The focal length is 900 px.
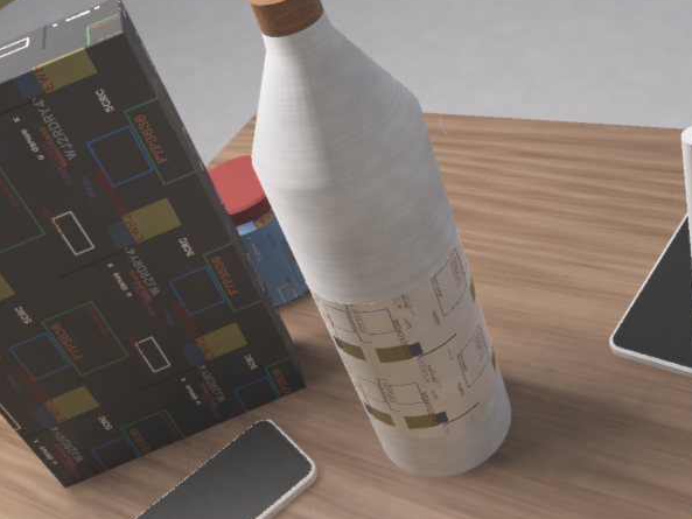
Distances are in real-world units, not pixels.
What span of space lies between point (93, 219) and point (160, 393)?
14.8 cm

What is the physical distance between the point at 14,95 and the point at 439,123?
462mm

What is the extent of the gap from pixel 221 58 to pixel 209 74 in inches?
3.14

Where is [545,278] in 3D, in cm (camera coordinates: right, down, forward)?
(14.6, 1.4, 65.5)

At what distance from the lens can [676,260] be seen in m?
0.617

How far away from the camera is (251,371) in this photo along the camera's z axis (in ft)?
2.050

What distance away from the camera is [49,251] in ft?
1.741

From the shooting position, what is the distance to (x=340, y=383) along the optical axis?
641 mm

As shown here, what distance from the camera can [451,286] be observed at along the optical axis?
47.4cm

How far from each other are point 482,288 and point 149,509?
281 mm

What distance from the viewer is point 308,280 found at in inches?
18.74

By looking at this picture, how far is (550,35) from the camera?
2150mm

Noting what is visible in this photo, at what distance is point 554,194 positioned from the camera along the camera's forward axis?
72.1 centimetres

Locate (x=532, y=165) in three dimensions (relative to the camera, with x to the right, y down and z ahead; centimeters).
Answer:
(15.8, -8.0, 75.8)

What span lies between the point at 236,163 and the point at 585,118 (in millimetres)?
1313

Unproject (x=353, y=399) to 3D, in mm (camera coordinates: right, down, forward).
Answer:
(5, 97, 626)

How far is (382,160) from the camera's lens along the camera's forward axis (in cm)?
41.1
